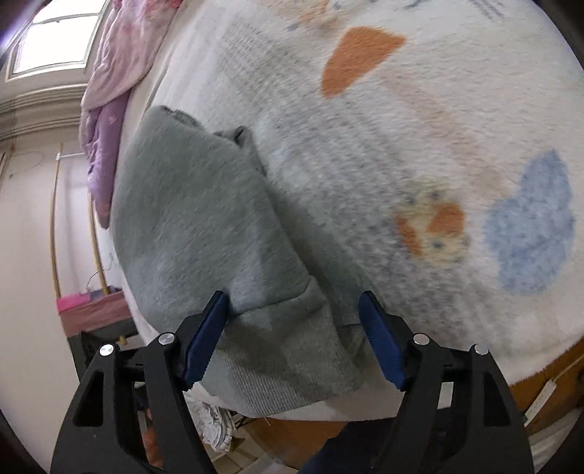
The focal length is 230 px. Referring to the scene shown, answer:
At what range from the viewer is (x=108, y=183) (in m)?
0.672

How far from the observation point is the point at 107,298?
1116mm
